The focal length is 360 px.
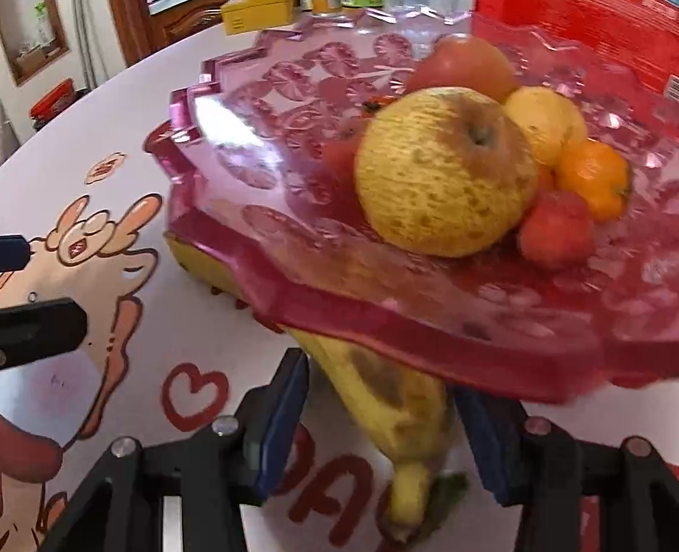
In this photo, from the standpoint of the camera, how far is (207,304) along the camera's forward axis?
153 mm

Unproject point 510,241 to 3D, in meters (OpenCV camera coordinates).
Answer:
(0.071, -0.014, 0.138)

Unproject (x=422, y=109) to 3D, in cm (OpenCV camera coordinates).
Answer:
(2.7, -5.6, 10.9)

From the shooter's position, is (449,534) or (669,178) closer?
(449,534)

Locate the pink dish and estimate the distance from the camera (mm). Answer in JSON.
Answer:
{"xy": [238, 135], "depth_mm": 144}

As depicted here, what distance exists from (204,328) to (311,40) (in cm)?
18.1

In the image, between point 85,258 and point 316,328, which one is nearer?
point 316,328

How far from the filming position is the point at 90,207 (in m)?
0.208

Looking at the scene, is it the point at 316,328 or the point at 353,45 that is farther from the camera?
the point at 353,45

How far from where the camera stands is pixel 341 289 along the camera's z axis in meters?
0.073

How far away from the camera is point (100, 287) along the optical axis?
6.48 inches

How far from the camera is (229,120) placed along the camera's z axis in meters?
0.144

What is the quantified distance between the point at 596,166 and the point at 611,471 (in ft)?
0.409

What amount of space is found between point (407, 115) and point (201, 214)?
0.243ft

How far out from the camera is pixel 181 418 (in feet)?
0.403

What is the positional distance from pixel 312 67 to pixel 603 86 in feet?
0.631

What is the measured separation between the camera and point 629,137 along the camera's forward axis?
0.151m

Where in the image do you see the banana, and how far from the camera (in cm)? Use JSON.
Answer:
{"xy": [396, 405], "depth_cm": 9.6}

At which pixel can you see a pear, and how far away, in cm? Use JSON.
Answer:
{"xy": [443, 170], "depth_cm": 10.6}

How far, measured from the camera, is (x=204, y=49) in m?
0.397
